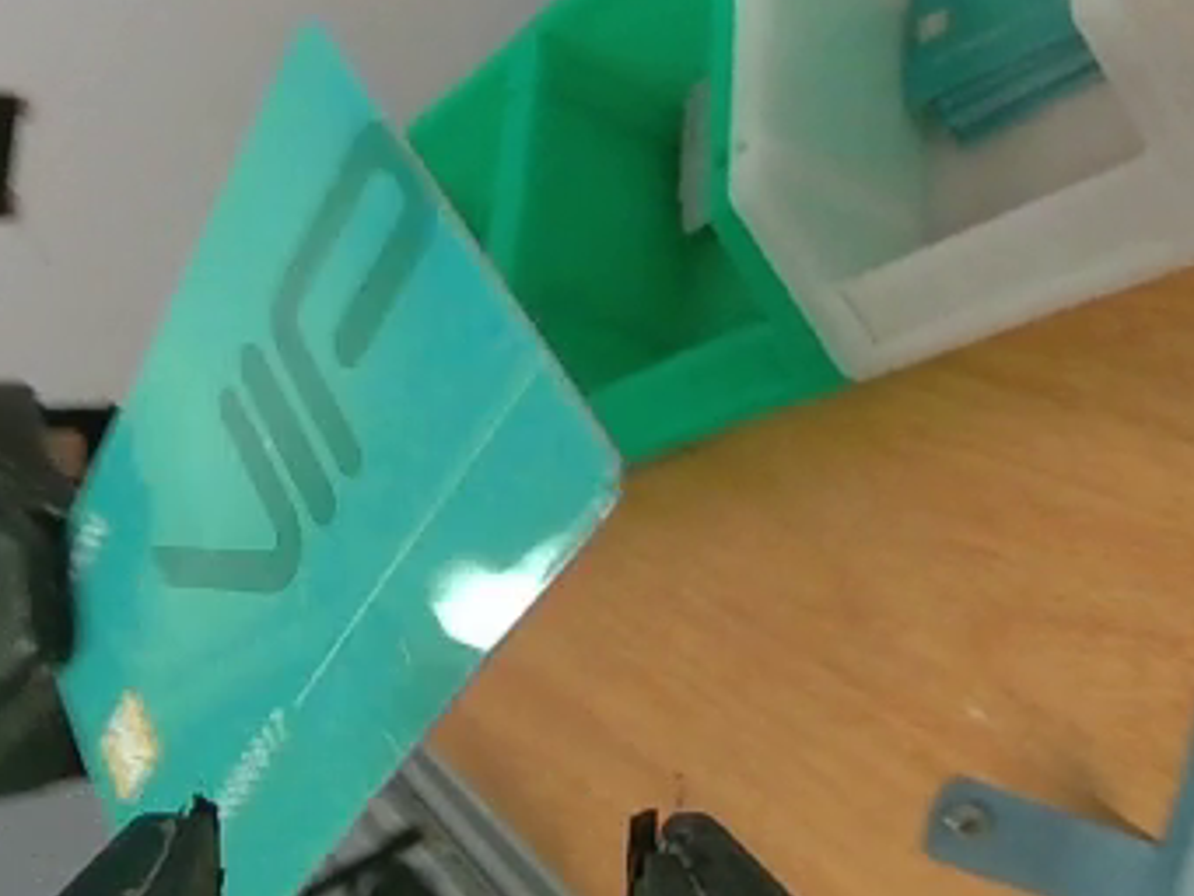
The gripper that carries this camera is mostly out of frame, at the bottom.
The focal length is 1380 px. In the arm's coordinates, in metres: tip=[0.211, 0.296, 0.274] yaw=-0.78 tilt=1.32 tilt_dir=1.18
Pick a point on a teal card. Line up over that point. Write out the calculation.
Teal card: at (348, 474)
Where the gripper would land: right of the image
Gap right in the image ≈ -0.001 m
Gap up in the image ≈ 0.032 m
Image right, in the arm's axes = (cos(yaw), sin(yaw)) = (cos(-0.78), sin(-0.78)) = (0.711, -0.703)
Image up, in the arm's axes = (-sin(yaw), cos(yaw)) = (0.703, 0.711)
Move = gap right × image right + gap up × image up = -0.001 × (0.711, -0.703) + 0.032 × (0.703, 0.711) = (0.022, 0.023) m
New position = tip + move = (0.211, 0.296) + (0.022, 0.023) = (0.233, 0.319) m
Distance to move = √(0.022² + 0.023²) = 0.032 m
Lined up before moving (within 0.02 m)? 0.032 ≥ 0.02, so no
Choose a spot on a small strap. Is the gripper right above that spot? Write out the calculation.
Small strap: at (996, 834)
Where the gripper would land: right of the image
Gap right in the image ≈ -0.110 m
Gap up in the image ≈ 0.084 m
Image right, in the arm's axes = (cos(yaw), sin(yaw)) = (cos(-0.78), sin(-0.78)) = (0.711, -0.703)
Image up, in the arm's axes = (-sin(yaw), cos(yaw)) = (0.703, 0.711)
Move = gap right × image right + gap up × image up = -0.110 × (0.711, -0.703) + 0.084 × (0.703, 0.711) = (-0.019, 0.137) m
New position = tip + move = (0.211, 0.296) + (-0.019, 0.137) = (0.192, 0.433) m
Distance to move = √((-0.019)² + 0.137²) = 0.138 m
Lined up (within 0.02 m)? 0.138 ≥ 0.02, so no
